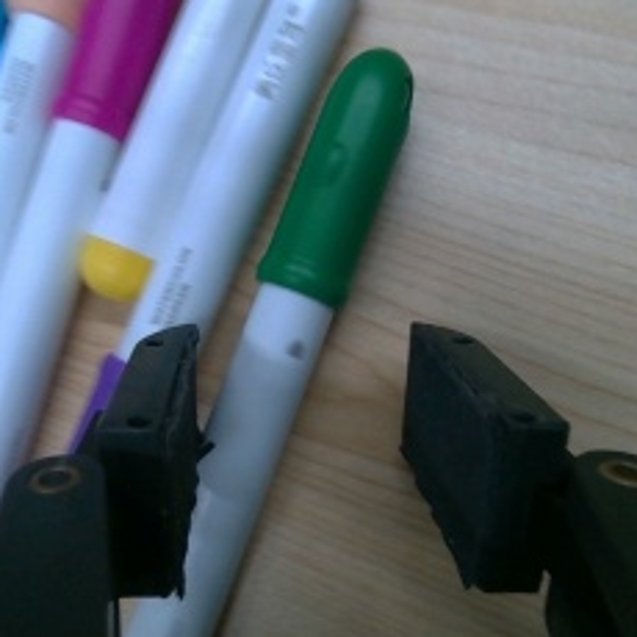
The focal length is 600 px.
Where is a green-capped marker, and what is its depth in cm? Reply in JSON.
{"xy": [317, 234], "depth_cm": 10.6}
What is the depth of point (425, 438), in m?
0.086
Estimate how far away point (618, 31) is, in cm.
11.3
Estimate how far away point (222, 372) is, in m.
0.120
